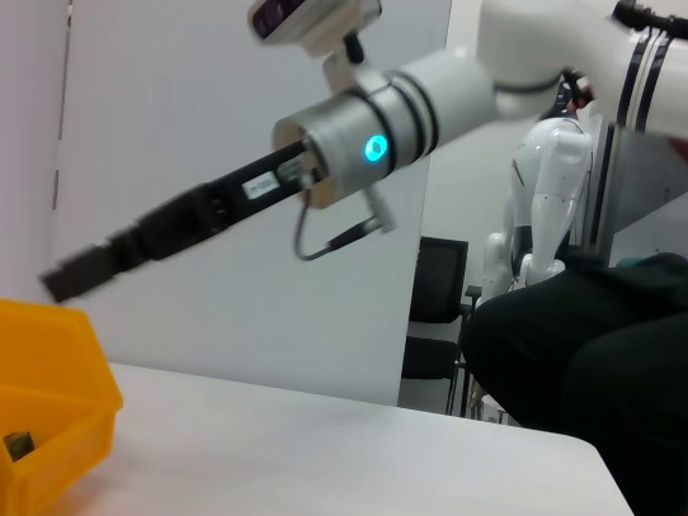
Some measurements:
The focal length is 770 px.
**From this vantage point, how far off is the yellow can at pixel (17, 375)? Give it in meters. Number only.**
0.53

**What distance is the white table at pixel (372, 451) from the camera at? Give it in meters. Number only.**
0.68

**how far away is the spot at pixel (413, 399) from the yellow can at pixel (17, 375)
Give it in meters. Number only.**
2.30

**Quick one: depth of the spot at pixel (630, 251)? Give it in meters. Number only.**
1.95

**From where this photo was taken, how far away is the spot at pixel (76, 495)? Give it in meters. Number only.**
0.52

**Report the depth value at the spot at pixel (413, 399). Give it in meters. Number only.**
2.75

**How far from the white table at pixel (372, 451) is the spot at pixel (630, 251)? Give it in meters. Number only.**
1.46

